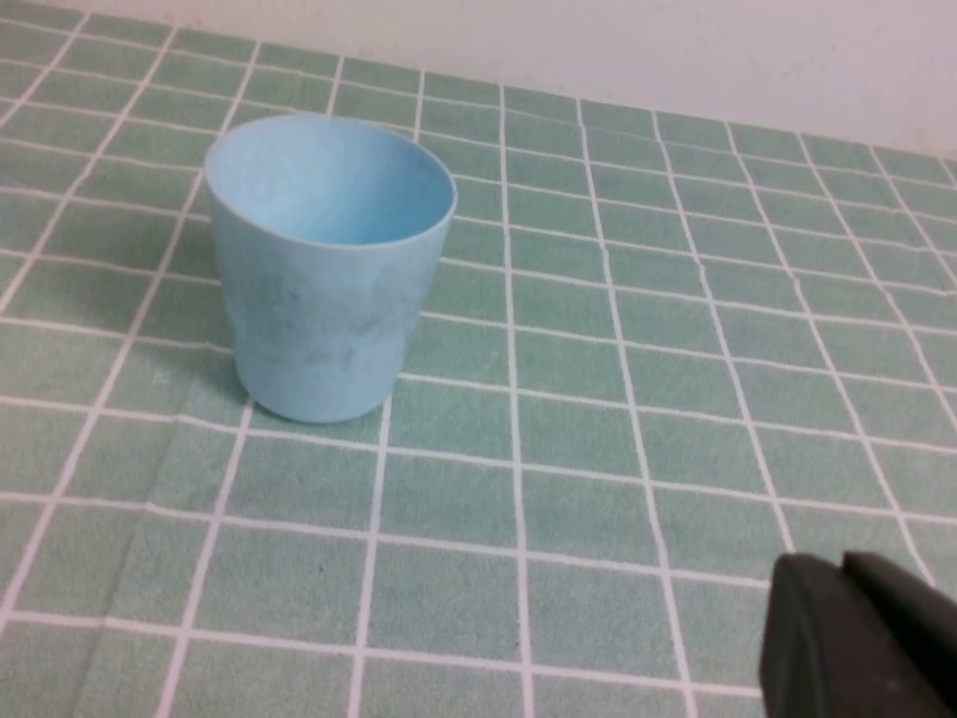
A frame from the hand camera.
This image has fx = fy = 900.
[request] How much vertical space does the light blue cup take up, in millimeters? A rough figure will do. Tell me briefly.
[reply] It stands 89 mm high.
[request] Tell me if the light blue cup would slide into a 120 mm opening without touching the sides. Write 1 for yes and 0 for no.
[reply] 1
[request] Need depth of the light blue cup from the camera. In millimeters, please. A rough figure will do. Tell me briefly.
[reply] The light blue cup sits about 345 mm away.
